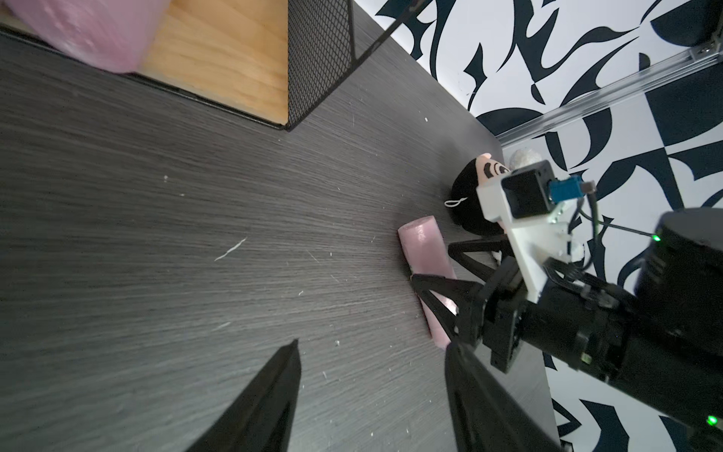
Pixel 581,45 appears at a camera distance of 51 cm.
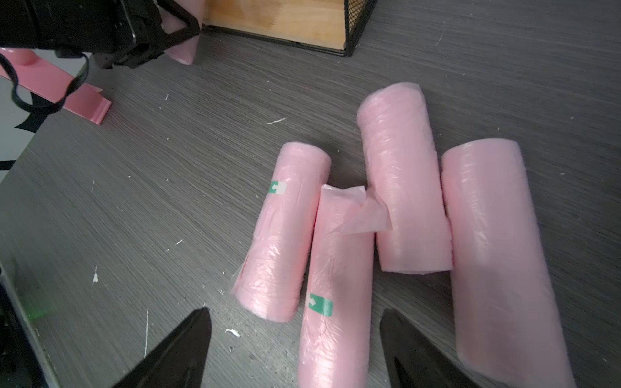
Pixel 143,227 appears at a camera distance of 28 cm.
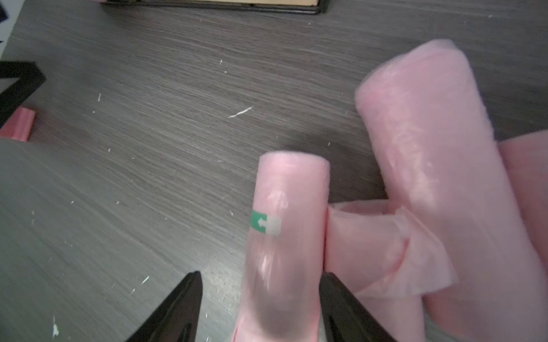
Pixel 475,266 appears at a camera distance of 9 cm.
